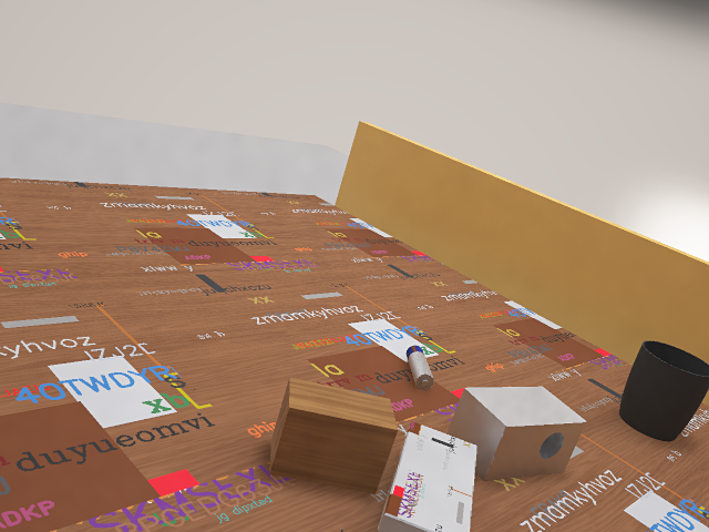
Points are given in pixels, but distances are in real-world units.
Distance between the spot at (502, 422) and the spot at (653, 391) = 20.0 centimeters
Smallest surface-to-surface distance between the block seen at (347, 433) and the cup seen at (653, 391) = 26.6 centimeters
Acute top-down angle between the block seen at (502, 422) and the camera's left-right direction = 29 degrees
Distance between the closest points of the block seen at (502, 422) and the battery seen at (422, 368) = 5.8 centimeters
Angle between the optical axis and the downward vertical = 73 degrees
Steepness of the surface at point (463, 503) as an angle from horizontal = 0 degrees
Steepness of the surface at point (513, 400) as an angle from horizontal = 0 degrees
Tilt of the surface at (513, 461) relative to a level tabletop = 90 degrees
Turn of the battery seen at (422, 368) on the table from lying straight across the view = 85 degrees
